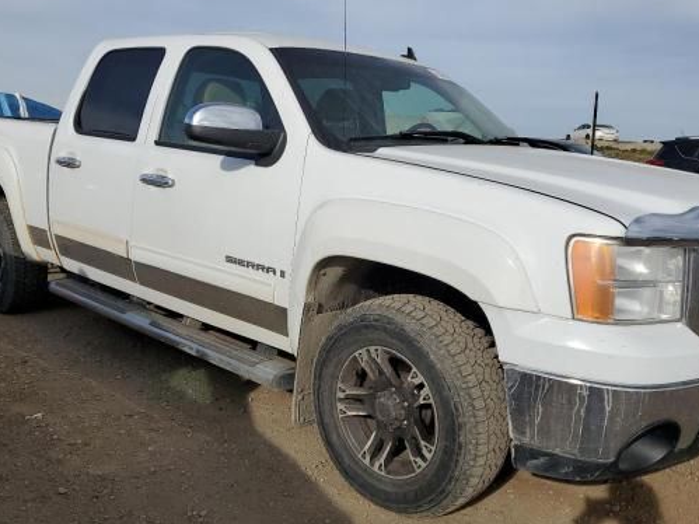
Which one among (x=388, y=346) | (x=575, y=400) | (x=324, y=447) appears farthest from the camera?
(x=324, y=447)

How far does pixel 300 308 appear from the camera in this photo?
2.97 metres

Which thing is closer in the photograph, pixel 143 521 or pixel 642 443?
pixel 642 443

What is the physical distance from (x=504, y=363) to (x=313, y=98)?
1552 mm

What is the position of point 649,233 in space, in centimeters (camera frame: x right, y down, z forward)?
(94, -9, 214)

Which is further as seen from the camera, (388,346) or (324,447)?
(324,447)

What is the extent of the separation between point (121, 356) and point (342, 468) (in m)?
2.18

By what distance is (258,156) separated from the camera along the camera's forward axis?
3110mm

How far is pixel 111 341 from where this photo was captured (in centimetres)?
483

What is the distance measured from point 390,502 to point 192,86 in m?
2.31

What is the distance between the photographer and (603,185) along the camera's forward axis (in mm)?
2499

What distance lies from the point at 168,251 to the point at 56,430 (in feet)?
3.37

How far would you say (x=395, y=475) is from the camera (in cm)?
277

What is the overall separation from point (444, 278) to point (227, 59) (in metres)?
1.78

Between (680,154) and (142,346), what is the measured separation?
10.5 metres

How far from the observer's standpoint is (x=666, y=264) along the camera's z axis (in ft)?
7.20

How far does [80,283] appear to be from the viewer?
4607 millimetres

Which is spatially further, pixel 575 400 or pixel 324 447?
pixel 324 447

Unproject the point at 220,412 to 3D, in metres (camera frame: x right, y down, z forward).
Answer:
(-0.68, 0.80, 3.72)

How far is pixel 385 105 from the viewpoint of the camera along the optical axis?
351cm

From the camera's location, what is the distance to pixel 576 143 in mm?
3944

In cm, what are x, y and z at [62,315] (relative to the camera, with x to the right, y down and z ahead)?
(-217, 41, 533)

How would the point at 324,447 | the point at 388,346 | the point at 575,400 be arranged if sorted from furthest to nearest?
the point at 324,447, the point at 388,346, the point at 575,400
